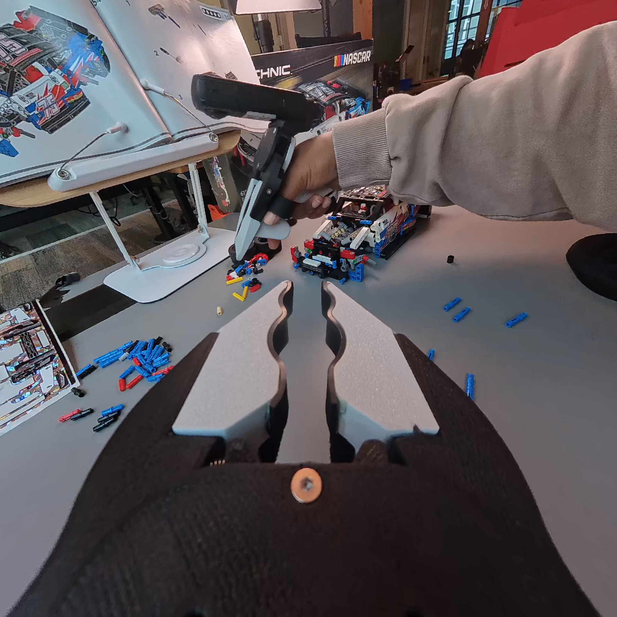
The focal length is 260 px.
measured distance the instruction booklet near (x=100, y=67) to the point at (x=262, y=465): 44.7 cm
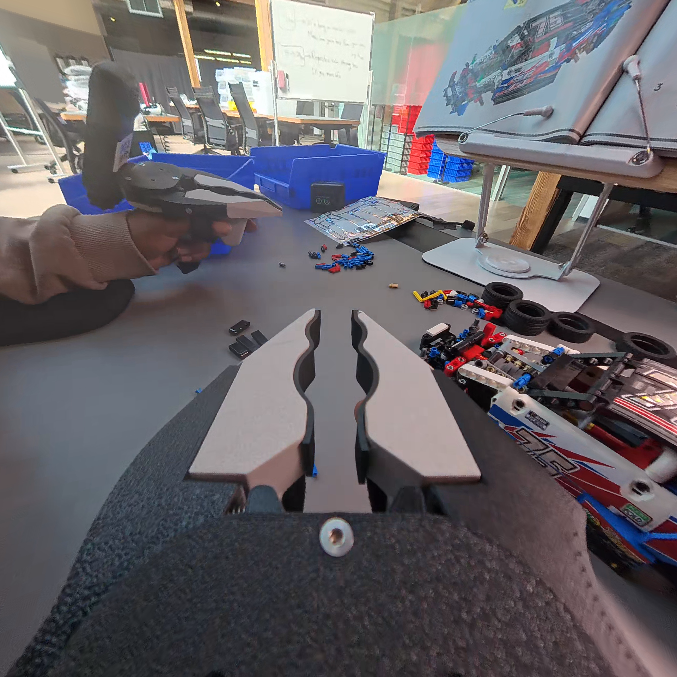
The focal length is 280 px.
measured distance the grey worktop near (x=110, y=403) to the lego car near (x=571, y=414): 33.5 cm
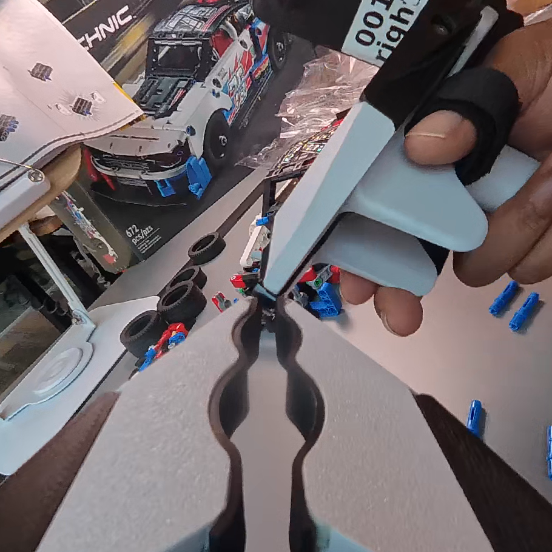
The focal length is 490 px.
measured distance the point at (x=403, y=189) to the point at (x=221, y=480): 11.8 cm
